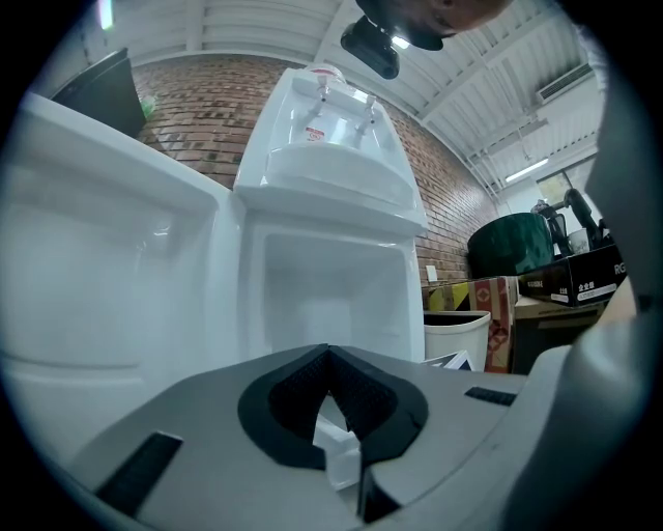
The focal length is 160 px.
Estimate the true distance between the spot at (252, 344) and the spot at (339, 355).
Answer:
11.9 cm
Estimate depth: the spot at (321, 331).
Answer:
34.0 cm
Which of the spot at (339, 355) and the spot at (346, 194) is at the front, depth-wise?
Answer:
The spot at (339, 355)
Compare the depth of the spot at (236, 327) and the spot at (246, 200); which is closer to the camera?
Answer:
The spot at (236, 327)
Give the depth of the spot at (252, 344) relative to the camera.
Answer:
14.9 cm
